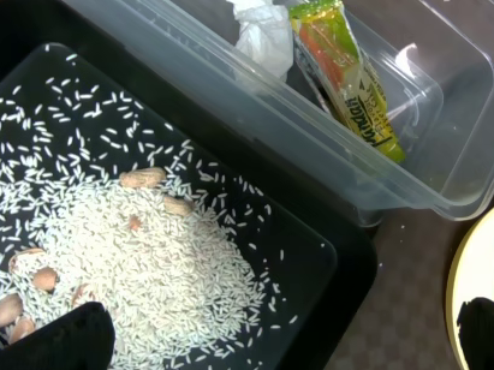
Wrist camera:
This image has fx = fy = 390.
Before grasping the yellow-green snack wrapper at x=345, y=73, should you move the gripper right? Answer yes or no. Yes
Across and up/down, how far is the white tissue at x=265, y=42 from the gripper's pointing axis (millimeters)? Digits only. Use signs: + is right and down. -11, -43
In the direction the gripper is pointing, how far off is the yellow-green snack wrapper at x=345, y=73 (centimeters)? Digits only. 21.3
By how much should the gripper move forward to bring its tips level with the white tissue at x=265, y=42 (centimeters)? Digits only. 19.5
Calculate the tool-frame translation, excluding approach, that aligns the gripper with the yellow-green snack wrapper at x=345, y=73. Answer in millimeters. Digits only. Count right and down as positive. 46, -20
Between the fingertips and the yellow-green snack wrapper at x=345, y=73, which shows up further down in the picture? The fingertips
